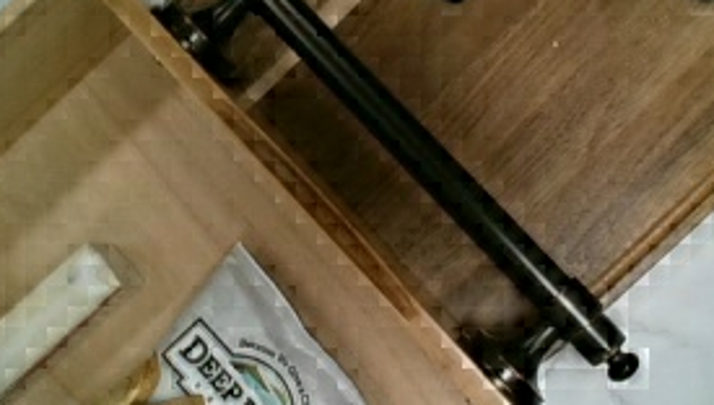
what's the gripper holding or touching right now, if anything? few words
can't tell, no gripper visible
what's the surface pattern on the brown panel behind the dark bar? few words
dark wood grain streaks
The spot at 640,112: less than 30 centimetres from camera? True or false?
False
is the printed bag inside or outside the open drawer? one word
inside
